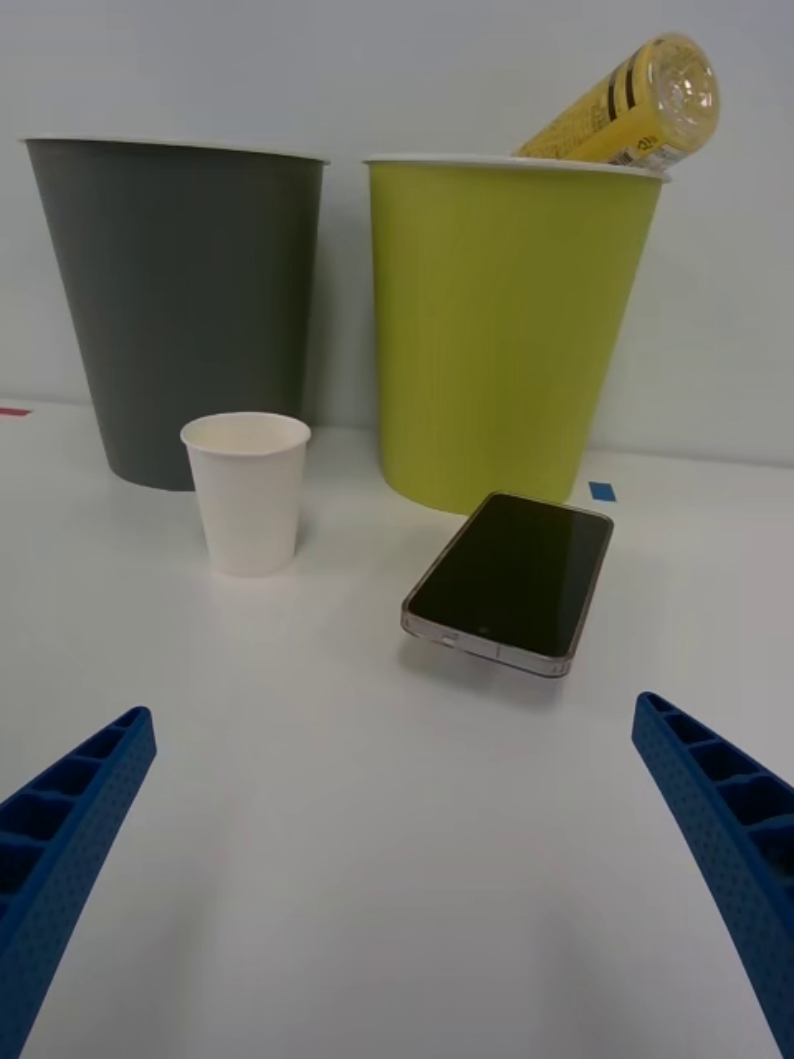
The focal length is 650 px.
Edge to edge, the small white paper cup at x=250, y=490 spans 60 mm.
Between the gray bin at x=176, y=306 and the black smartphone at x=511, y=578, the one that comes first in depth is the black smartphone.
Of the light green bin at x=502, y=323 and the small white paper cup at x=250, y=490, the one nearer the lens is the small white paper cup.
The estimate for the length of the small white paper cup at x=250, y=490 is 100 mm.
Measured in 3D, the distance from the plastic bottle at x=636, y=105 to the small white paper cup at x=250, y=490 is 297 mm.
